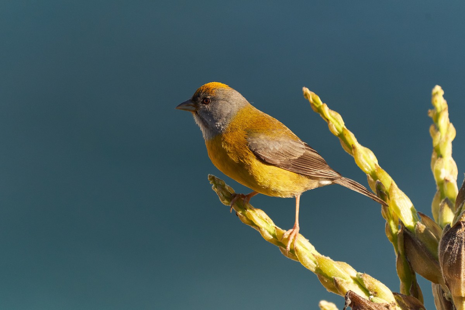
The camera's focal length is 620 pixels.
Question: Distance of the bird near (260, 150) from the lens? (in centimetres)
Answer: 39.6 cm

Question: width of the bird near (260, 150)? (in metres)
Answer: 0.065 m

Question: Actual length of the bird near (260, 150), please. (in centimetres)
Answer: 14.9 cm

